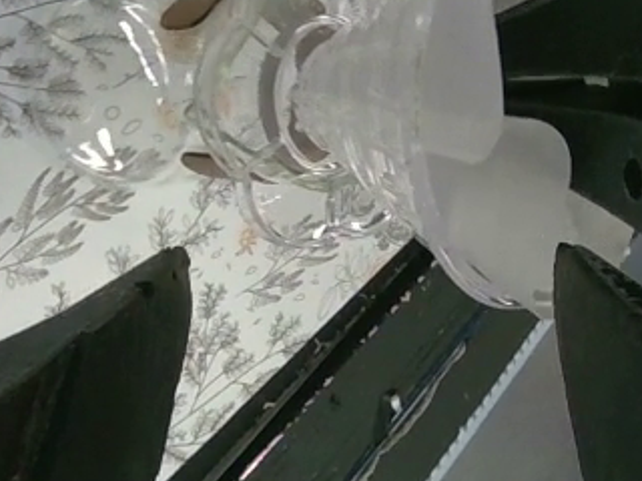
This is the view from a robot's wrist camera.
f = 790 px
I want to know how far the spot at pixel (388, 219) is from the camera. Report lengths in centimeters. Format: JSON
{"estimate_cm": 46.9}
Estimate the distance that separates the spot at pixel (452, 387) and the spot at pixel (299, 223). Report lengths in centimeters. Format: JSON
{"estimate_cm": 17.4}
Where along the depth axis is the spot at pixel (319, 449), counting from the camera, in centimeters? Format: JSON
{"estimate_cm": 44.9}
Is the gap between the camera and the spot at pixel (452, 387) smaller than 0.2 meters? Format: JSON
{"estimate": false}
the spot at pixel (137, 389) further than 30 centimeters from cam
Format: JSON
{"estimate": false}
